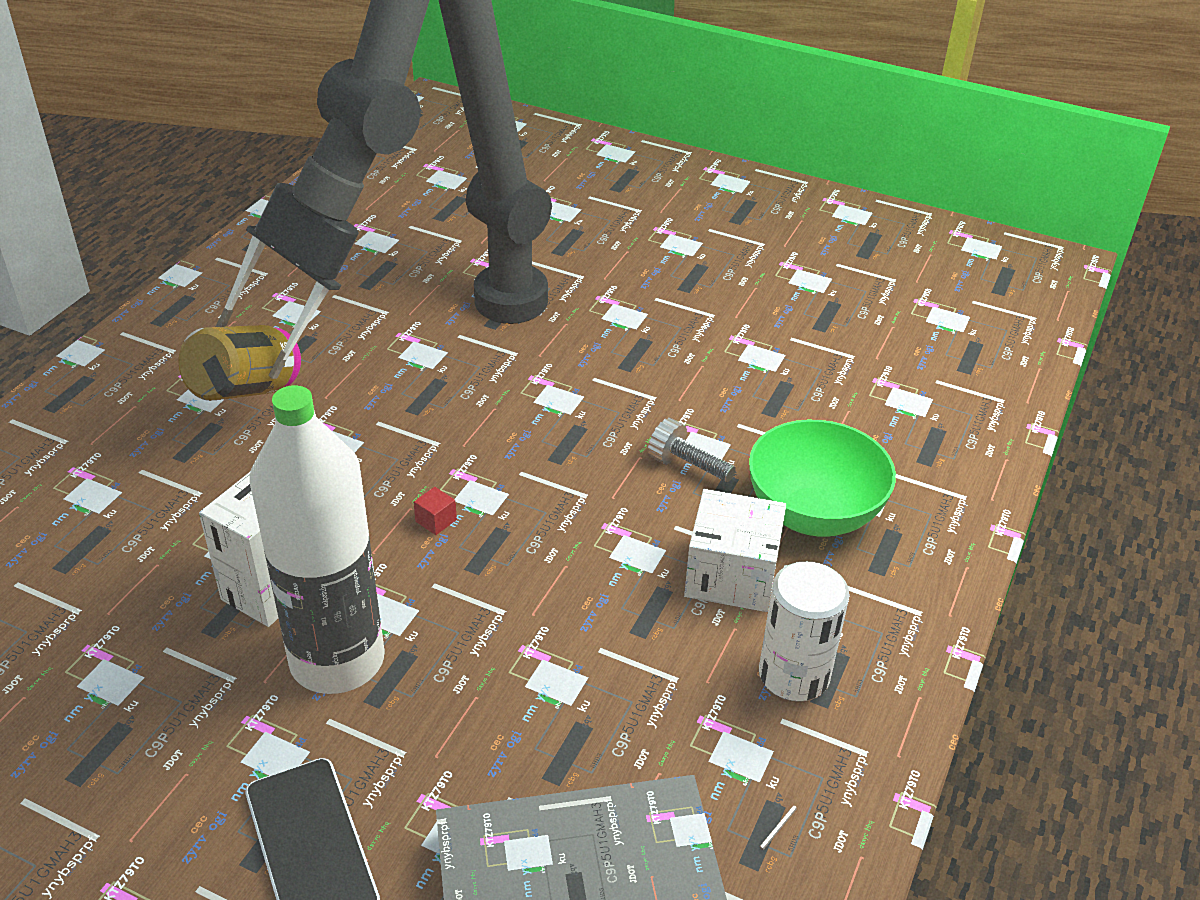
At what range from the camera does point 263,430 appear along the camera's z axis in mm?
1444

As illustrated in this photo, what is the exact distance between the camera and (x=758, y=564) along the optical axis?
1224mm

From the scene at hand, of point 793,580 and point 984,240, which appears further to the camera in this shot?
point 984,240

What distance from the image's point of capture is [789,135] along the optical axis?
1860mm

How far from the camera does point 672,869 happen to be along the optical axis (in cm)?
102.2

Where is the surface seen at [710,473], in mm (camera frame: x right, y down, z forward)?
(117, 25, 1387)

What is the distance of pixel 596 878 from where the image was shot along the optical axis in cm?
101.5

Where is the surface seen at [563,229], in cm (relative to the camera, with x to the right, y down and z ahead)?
(-4.9, -29.8, 176.2)

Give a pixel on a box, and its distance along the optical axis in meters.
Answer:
(734, 550), 1.225 meters

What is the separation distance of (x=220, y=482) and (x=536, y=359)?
39.4cm

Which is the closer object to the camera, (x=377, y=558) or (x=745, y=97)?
(x=377, y=558)

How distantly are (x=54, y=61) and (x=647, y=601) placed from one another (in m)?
2.955

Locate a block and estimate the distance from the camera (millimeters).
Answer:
(435,510), 1315 millimeters

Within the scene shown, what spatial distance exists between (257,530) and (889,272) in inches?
36.32

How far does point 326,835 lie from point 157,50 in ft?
9.540

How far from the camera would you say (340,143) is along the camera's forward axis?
4.164 feet

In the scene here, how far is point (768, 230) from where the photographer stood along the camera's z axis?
1773 millimetres

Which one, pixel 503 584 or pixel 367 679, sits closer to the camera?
pixel 367 679

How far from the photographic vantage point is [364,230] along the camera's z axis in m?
1.749
